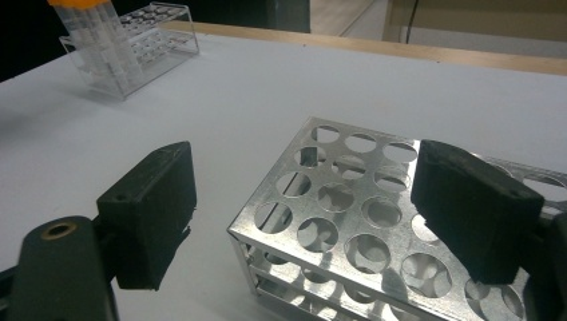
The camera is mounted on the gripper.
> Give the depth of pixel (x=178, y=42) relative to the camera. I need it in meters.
0.446 m.
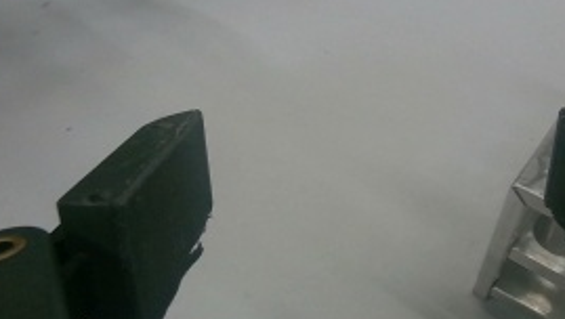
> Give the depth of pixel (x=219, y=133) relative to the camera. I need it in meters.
0.265 m.
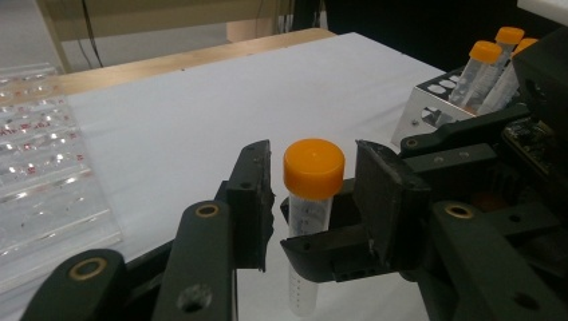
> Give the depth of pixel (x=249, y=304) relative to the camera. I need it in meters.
0.191 m.
